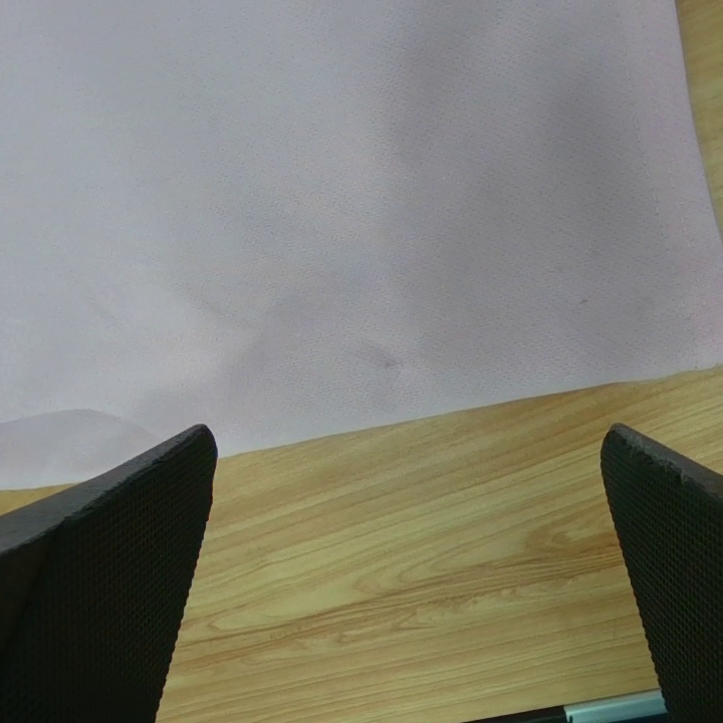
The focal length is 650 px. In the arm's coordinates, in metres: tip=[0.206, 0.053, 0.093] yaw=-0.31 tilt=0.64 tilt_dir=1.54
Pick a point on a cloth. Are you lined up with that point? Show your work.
Cloth: at (290, 222)
Going straight down, the gripper lands at: (463, 344)
Offset right in the image ≈ -0.062 m
Offset up in the image ≈ 0.042 m
Image right, in the arm's axes = (cos(yaw), sin(yaw)) = (cos(-0.31), sin(-0.31)) = (0.952, -0.305)
Image up, in the arm's axes = (-sin(yaw), cos(yaw)) = (0.305, 0.952)
Move = offset right × image right + offset up × image up = -0.062 × (0.952, -0.305) + 0.042 × (0.305, 0.952) = (-0.046, 0.059) m
New position = tip + move = (0.206, 0.053) + (-0.046, 0.059) = (0.160, 0.112) m
Length of the move = √((-0.046)² + 0.059²) = 0.075 m
Lined up (within 0.02 m)? 0.075 ≥ 0.02, so no
